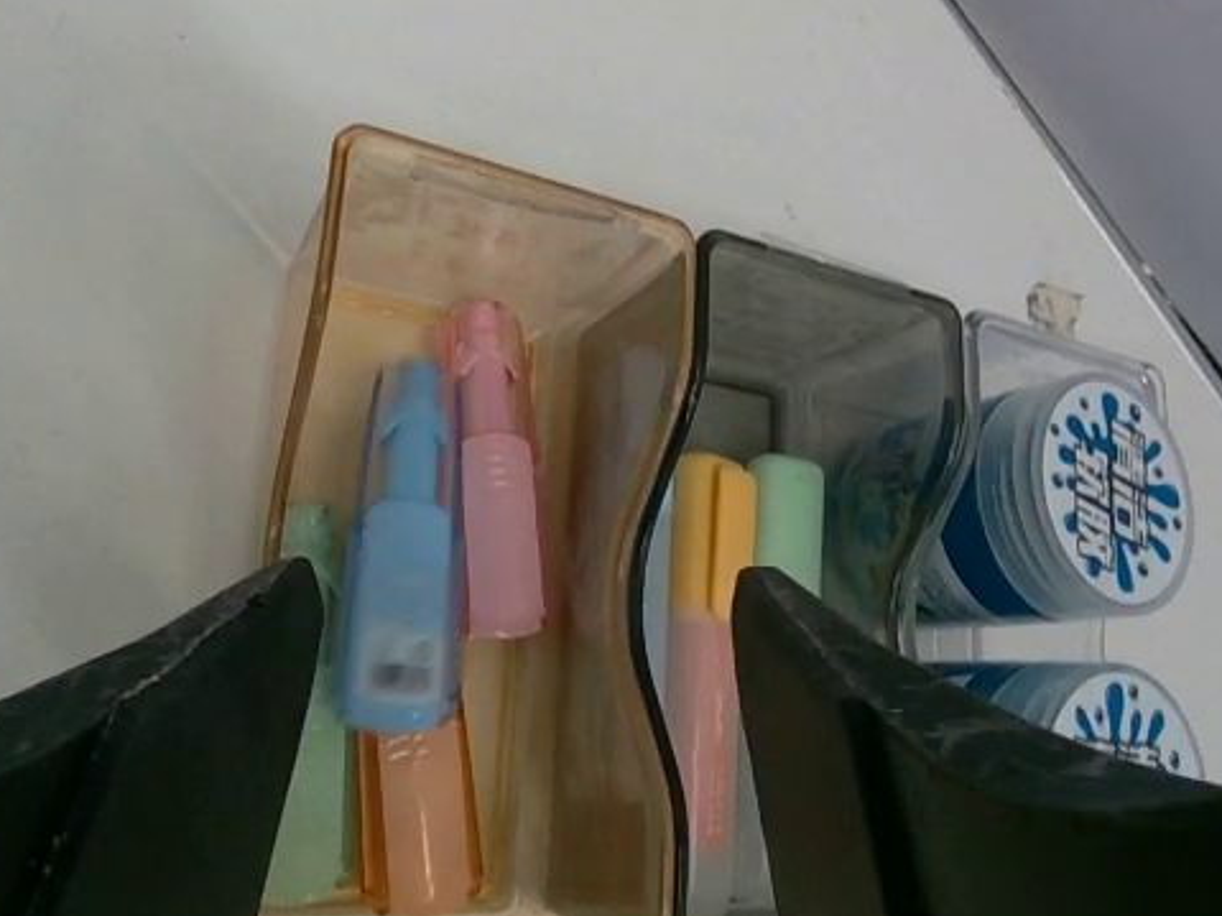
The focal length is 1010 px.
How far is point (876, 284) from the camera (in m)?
0.24
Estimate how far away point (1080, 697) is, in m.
0.23
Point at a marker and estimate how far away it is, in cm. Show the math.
Location: (483, 343)
Opposite edges: (481, 299), (509, 637)
Span in the image = √((509 - 481)² + (637 - 299)²) = 339 px
Real span ≈ 8.4 cm
Depth = focal length · real span / span in the image = 1010 · 8.4 / 339 = 25.0 cm
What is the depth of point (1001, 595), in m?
0.26
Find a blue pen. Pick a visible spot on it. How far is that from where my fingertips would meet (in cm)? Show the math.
Where the fingertips would meet: at (521, 586), depth ≈ 14.9 cm
Blue pen: at (399, 662), depth ≈ 20.0 cm
Ahead = object depth - fingertip depth = 20.0 - 14.9 = 5.1 cm
Right of the fingertips ≈ -2.6 cm
Down from the fingertips ≈ 2.1 cm
Distance = √(ahead² + right² + down²) = √(5.1² + (-2.6)² + 2.1²) = 6.1 cm
